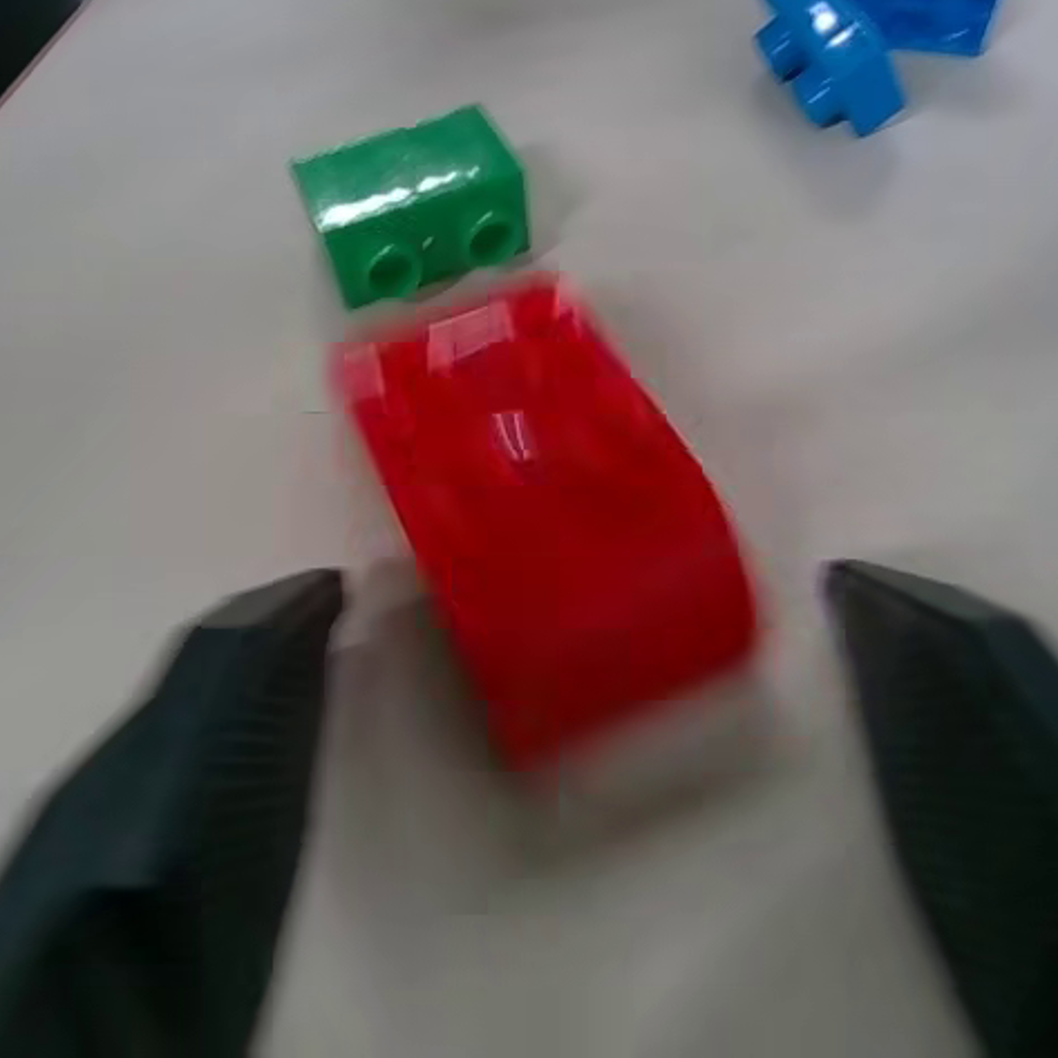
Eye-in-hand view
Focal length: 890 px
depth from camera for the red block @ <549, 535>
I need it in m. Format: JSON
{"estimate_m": 0.090}

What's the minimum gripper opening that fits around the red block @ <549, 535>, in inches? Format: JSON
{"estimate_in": 1.2}

